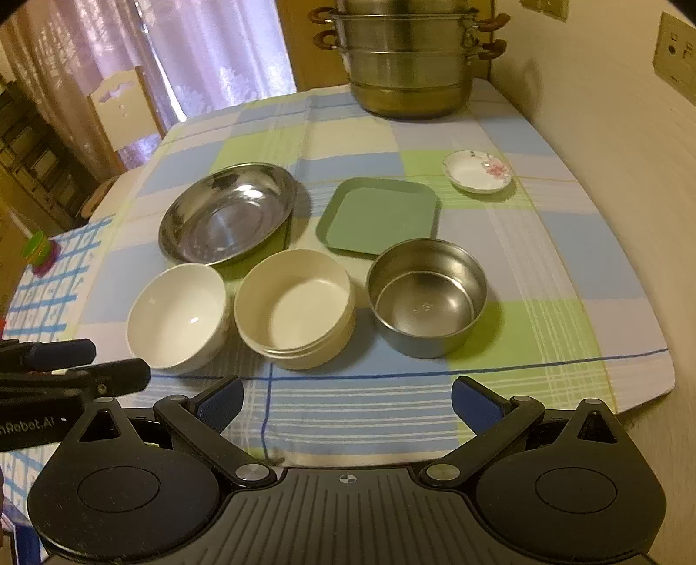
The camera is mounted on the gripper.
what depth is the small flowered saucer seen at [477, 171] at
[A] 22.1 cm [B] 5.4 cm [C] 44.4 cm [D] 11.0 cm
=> C
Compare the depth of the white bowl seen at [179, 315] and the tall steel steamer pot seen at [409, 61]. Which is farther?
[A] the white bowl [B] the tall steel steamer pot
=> B
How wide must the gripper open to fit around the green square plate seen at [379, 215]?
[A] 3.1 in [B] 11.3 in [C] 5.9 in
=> C
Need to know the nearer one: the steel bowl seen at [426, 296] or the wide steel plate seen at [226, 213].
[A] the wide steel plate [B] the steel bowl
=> B
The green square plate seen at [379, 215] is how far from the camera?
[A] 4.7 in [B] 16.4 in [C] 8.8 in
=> B
